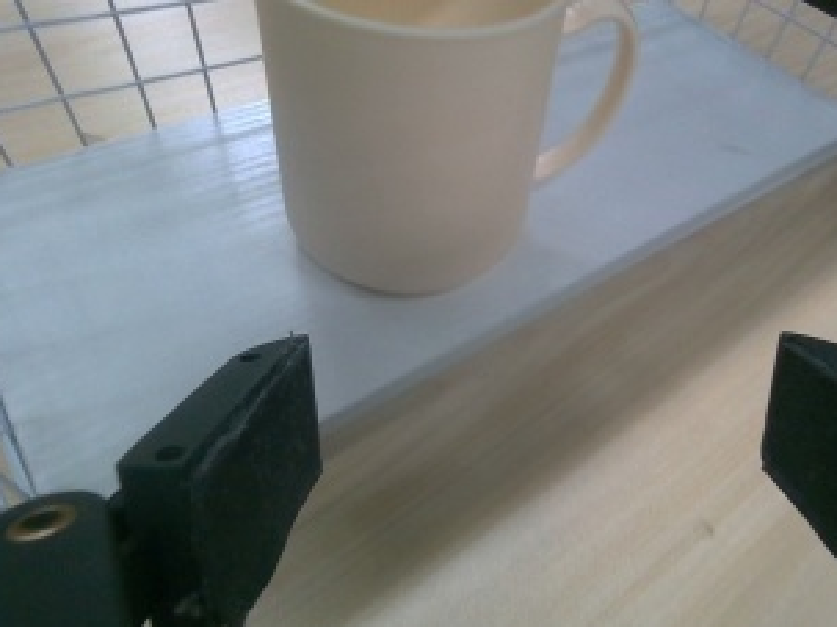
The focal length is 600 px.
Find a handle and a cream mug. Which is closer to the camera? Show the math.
Handle: pixel (553, 161), depth ≈ 21.4 cm
Cream mug: pixel (412, 78), depth ≈ 13.8 cm
Depths: 13.8 < 21.4
Answer: cream mug
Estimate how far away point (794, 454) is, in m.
0.090
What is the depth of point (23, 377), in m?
0.167
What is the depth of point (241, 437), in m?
0.073
